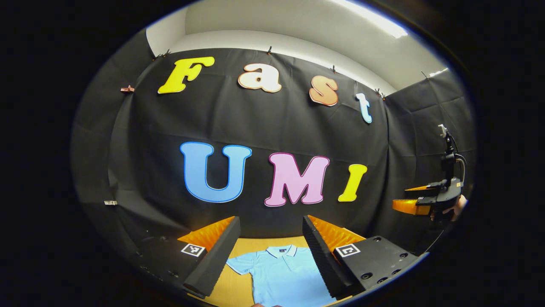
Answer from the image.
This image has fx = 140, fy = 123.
Depth estimate for pixel 215,150, please. 0.585 meters
How far does the camera sit from pixel 356,184? 0.752 meters
Tell me how far it is between pixel 195,162 and pixel 215,150. 0.118 meters
Next, the distance between pixel 269,93 and pixel 338,135. 0.476 meters
